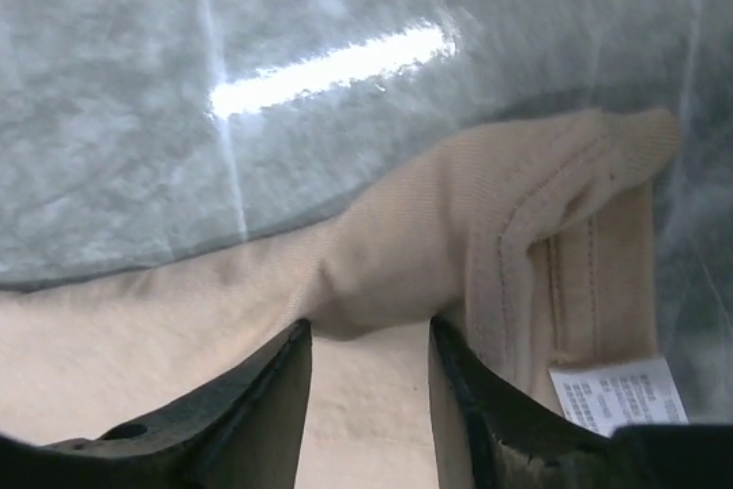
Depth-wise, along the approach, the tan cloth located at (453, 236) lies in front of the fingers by 8 mm.
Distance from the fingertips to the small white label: 67 mm.
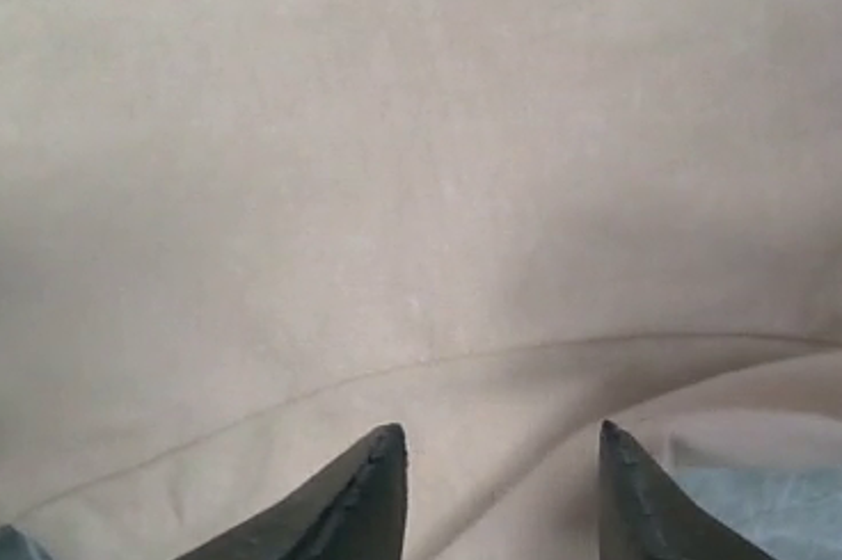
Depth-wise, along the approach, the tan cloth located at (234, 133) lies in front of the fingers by 68 mm.
